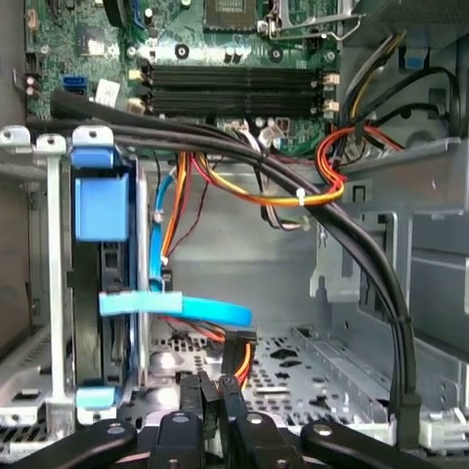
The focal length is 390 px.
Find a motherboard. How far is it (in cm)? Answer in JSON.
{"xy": [200, 61], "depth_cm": 30.3}
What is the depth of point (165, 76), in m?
0.297
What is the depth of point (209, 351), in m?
0.288
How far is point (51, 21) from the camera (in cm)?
29.4
